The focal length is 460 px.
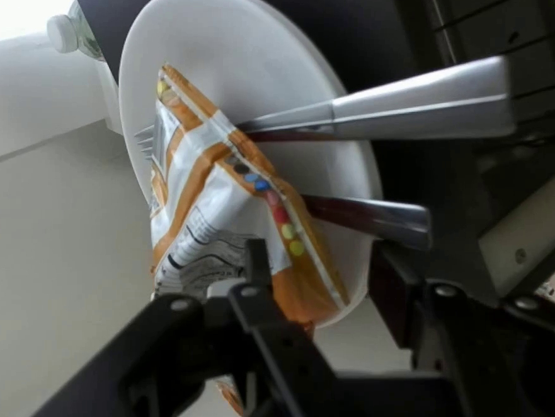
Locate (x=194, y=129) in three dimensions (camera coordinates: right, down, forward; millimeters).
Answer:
(-33, -31, 183)

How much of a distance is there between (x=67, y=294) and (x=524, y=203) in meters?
0.78

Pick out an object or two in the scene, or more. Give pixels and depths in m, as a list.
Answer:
- spoon (372, 217): 0.167 m

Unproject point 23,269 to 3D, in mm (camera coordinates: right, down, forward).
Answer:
(-418, 101, 726)

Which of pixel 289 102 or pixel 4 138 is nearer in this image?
pixel 289 102

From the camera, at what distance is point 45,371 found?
807 mm

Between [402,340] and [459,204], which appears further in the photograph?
[459,204]

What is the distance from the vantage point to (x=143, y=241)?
2.933 feet

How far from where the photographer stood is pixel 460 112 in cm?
12.7

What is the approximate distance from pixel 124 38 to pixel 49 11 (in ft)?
1.46

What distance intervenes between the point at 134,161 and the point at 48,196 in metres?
0.53

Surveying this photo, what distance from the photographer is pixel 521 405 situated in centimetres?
8.0

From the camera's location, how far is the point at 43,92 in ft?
2.03

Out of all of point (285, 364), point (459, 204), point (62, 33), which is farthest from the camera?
point (62, 33)

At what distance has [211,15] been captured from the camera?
180 mm

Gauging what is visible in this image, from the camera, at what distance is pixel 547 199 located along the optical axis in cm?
20.6

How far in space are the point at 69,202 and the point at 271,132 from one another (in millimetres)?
668

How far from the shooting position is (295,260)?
0.555ft
